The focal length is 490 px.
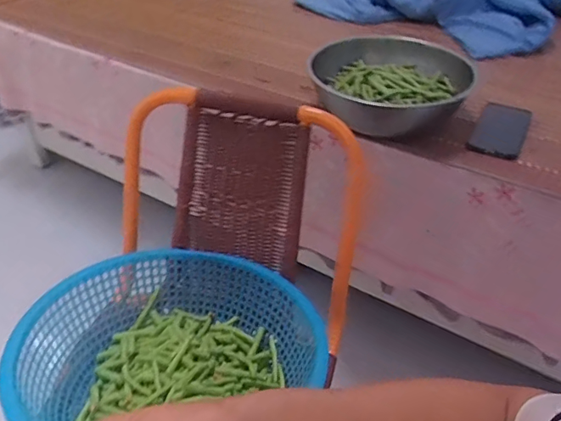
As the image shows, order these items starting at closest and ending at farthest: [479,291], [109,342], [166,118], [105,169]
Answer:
[109,342] < [479,291] < [166,118] < [105,169]

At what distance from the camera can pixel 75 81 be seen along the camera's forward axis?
1.089m

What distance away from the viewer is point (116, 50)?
111.2 centimetres

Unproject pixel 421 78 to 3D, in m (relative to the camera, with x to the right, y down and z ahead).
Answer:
(0.241, -0.225, 0.838)

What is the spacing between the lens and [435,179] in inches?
29.99

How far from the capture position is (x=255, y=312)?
680mm

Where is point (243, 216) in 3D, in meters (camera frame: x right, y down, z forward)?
(-0.053, 0.009, 0.698)

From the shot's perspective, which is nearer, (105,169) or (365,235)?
(365,235)

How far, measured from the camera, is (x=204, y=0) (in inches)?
53.21

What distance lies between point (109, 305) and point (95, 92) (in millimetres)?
601

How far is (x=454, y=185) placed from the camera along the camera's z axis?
0.753 meters

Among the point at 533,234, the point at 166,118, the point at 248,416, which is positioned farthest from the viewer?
the point at 166,118

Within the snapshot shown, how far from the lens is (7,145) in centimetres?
175.2

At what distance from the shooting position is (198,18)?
1224mm

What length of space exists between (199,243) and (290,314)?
177mm

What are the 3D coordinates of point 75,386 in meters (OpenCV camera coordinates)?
(-0.248, 0.213, 0.594)

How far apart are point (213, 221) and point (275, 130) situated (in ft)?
0.537

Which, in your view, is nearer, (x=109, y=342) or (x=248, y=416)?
(x=248, y=416)

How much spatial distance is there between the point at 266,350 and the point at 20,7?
1.180m

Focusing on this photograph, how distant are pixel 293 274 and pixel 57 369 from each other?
56.2 cm

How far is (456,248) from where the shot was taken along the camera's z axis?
80.8 cm

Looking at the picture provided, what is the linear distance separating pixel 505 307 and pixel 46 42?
3.478 ft

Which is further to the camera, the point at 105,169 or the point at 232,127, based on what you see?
the point at 105,169
